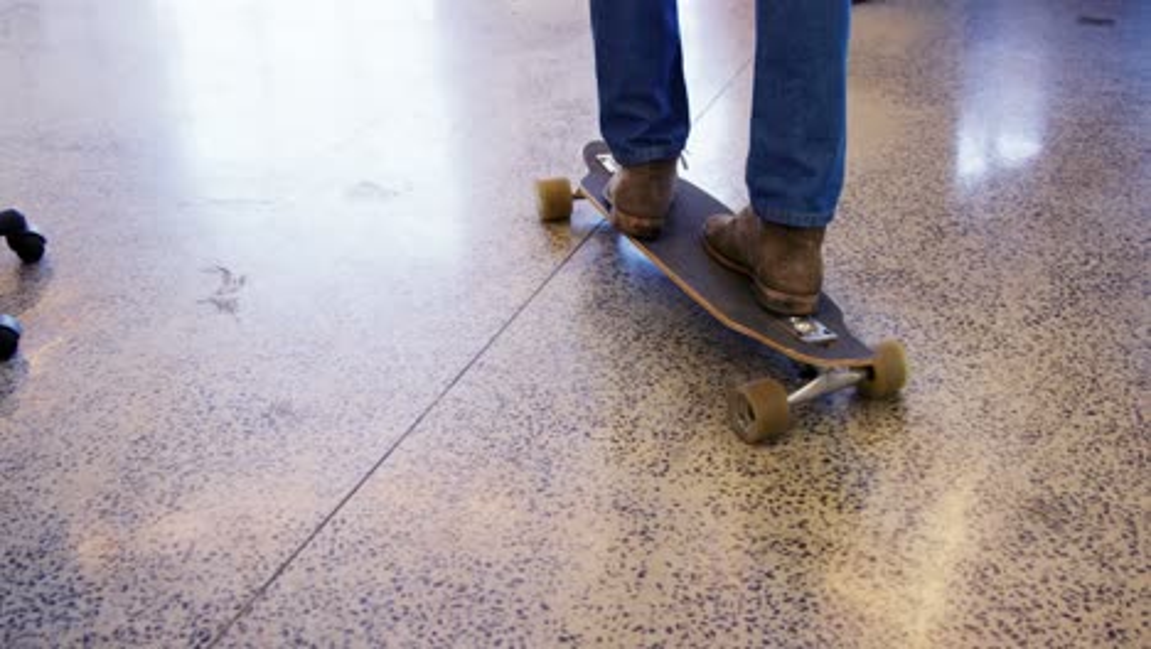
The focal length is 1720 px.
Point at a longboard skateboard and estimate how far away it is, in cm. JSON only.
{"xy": [739, 306], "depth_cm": 307.5}
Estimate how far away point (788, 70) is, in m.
2.868
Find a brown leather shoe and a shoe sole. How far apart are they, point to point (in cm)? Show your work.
Brown leather shoe: at (771, 259), depth ≈ 303.7 cm
Shoe sole: at (766, 293), depth ≈ 305.5 cm
Offset across the image ≈ 6.1 cm
Depth offset = 305.5 - 303.7 = 1.8 cm
Distance = √(offset across the image² + depth offset²) = √(6.1² + 1.8²) = 6.4 cm
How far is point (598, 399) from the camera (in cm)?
300.5
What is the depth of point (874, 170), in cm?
396.6
